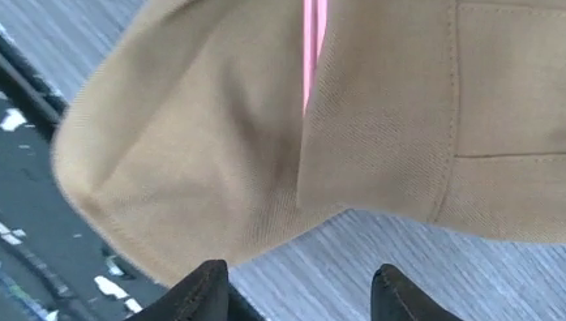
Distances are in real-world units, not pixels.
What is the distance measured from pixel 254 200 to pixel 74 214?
3.04 inches

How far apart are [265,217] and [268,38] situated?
0.062 metres

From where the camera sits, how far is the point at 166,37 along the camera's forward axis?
200 mm

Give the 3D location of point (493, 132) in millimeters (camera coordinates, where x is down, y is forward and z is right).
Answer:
(-9, 188, 71)

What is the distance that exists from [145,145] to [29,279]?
0.271 feet

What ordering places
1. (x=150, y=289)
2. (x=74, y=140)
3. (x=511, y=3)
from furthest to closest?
(x=150, y=289), (x=74, y=140), (x=511, y=3)

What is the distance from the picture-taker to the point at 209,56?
20.2 centimetres

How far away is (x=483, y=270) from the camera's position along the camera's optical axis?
0.666 ft

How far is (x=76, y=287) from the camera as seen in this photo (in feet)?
0.760

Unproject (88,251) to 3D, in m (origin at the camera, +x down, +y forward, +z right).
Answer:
(0.037, 0.229, -0.078)

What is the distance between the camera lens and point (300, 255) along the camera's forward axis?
0.704ft

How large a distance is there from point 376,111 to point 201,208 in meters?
0.072

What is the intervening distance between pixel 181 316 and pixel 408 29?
0.125 metres

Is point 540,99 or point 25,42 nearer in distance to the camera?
point 540,99

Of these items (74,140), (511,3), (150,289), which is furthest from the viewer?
(150,289)

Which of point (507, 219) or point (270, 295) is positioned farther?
point (270, 295)

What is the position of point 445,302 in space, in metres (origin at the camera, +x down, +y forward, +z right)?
(0.054, 0.208, 0.062)

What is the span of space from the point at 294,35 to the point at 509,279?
0.117 meters

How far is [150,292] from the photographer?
0.747ft

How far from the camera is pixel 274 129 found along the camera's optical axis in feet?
0.661

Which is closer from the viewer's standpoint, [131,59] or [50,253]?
[131,59]

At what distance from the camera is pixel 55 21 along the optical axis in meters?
0.216

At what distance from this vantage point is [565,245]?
19.6cm
